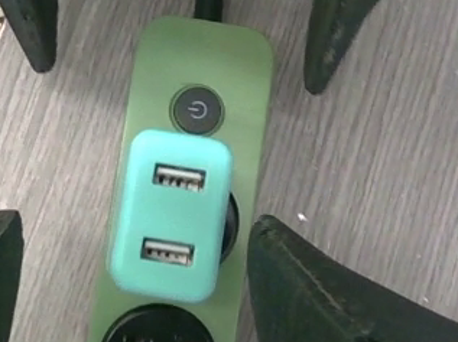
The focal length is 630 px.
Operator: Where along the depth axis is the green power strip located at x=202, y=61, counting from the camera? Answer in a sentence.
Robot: From the lens, the green power strip located at x=202, y=61 is about 20.2cm away.
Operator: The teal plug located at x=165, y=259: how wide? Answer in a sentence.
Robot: The teal plug located at x=165, y=259 measures 2.5cm across.
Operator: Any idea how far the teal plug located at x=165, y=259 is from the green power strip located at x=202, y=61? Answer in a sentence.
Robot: Taking depth into account, the teal plug located at x=165, y=259 and the green power strip located at x=202, y=61 are 7.8cm apart.
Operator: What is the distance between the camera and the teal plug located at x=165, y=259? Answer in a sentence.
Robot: The estimated depth of the teal plug located at x=165, y=259 from the camera is 14.8cm.
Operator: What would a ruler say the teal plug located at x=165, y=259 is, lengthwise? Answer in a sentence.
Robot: The physical length of the teal plug located at x=165, y=259 comes to roughly 3.9cm.
